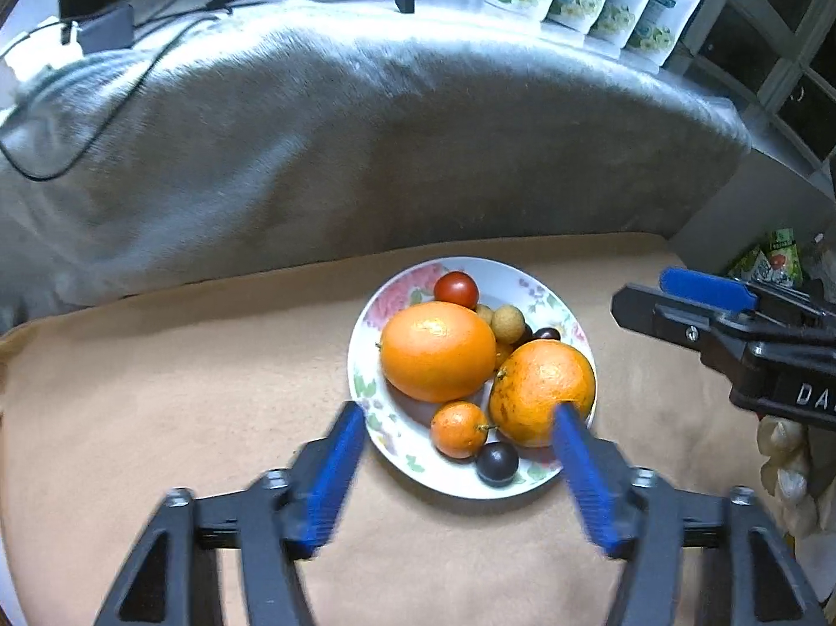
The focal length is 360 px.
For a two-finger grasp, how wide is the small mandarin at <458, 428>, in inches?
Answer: The small mandarin at <458, 428>: about 1.4 inches.
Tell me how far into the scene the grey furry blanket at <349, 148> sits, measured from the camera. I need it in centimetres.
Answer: It's 18.6 centimetres away.
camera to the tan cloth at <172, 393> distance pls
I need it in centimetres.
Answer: About 20.4 centimetres from the camera.
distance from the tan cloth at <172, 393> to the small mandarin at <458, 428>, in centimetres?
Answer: I'd say 21.5 centimetres.
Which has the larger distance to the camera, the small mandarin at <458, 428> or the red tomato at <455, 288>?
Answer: The red tomato is further away.
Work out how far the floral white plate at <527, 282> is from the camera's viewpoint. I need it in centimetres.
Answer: The depth is 29.2 centimetres.
